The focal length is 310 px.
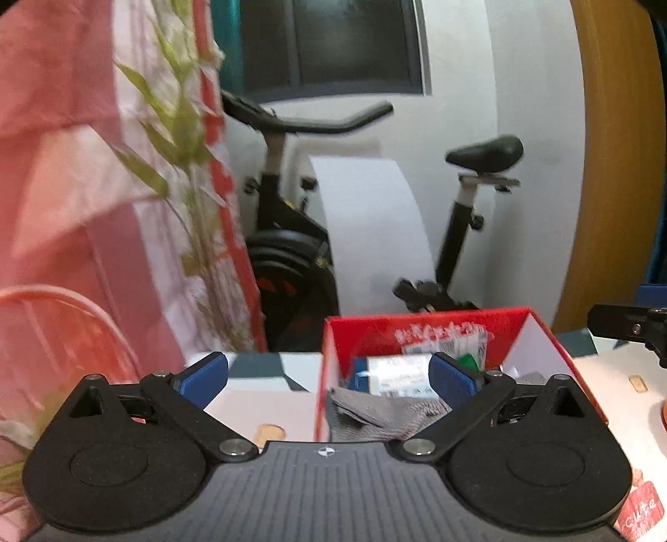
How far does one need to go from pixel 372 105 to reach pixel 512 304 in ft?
2.96

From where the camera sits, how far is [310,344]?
110.3 centimetres

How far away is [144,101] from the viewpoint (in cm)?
37.8

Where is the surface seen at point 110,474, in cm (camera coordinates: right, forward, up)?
(-4.3, 4.1, -3.8)

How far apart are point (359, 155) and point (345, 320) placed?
834 millimetres

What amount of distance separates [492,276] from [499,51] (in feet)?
3.03

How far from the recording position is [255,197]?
2.965 ft

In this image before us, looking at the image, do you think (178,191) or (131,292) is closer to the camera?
(131,292)

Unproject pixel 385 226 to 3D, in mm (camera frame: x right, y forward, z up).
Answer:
(174, 917, 166)

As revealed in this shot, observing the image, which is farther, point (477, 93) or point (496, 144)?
point (477, 93)

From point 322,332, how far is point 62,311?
0.88 metres

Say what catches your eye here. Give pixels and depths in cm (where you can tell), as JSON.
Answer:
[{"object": "red cardboard box", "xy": [417, 323], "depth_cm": 40.9}, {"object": "patterned cloth", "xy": [617, 400]}, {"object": "white label", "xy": [392, 375], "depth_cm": 39.2}, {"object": "grey knitted cloth", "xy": [375, 412], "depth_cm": 30.0}]

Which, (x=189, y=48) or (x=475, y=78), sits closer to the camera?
(x=189, y=48)

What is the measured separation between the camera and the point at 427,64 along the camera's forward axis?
90.5cm

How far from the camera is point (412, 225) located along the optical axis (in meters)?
0.95

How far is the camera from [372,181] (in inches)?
36.74

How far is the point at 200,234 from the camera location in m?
0.60

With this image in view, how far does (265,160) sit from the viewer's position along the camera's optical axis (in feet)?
2.75
